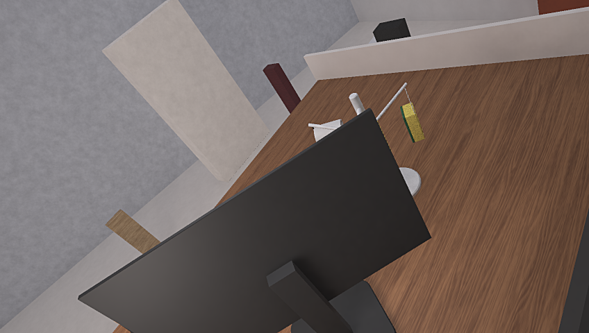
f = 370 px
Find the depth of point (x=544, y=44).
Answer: About 108.5 cm.
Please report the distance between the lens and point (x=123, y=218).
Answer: About 247.0 cm.
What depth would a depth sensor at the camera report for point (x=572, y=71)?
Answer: About 102.4 cm.
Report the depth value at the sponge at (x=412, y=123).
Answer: About 97.0 cm.
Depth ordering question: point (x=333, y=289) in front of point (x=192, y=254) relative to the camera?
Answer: Nope.
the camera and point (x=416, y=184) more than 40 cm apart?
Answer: Yep.
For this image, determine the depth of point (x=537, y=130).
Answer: About 94.4 cm.
